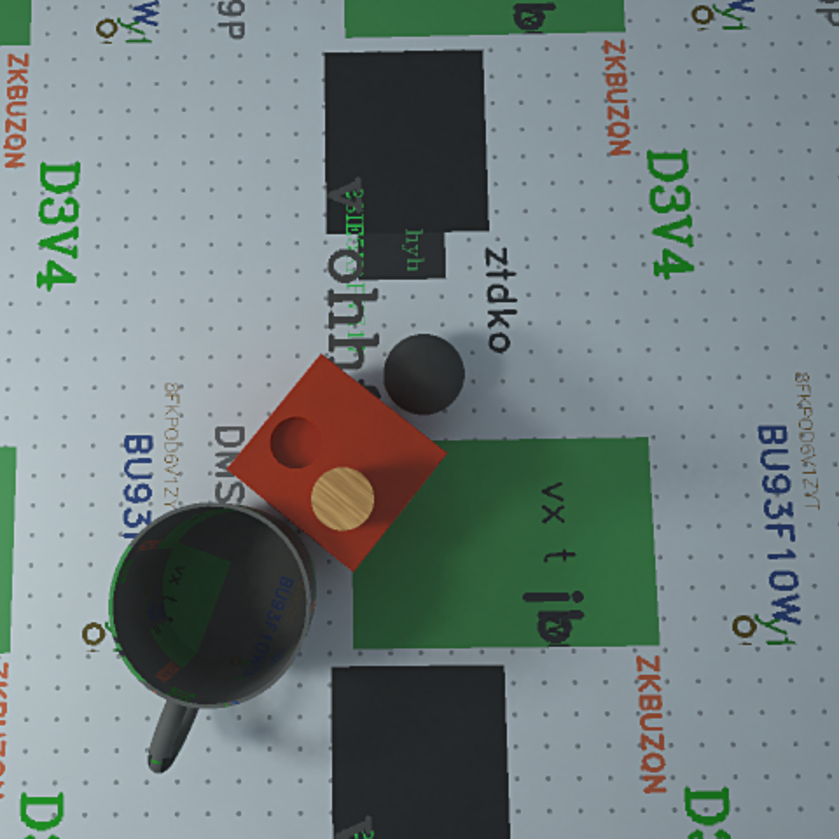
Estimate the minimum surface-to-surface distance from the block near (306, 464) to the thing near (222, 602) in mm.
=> Roughly 5 mm
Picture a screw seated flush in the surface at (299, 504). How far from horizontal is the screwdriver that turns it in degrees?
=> Roughly 90°
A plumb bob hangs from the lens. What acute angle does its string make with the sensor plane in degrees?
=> Roughly 82°
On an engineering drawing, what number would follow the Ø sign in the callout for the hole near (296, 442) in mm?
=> Roughly 24 mm
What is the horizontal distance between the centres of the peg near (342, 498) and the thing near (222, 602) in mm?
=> Roughly 73 mm
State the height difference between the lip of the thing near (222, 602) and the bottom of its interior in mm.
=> Roughly 80 mm
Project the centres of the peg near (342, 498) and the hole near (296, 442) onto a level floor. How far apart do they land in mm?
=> Roughly 34 mm
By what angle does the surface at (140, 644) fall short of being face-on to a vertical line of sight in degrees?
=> Roughly 89°
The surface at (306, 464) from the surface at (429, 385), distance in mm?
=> Roughly 77 mm
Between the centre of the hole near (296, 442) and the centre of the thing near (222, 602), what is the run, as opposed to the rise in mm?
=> Roughly 80 mm
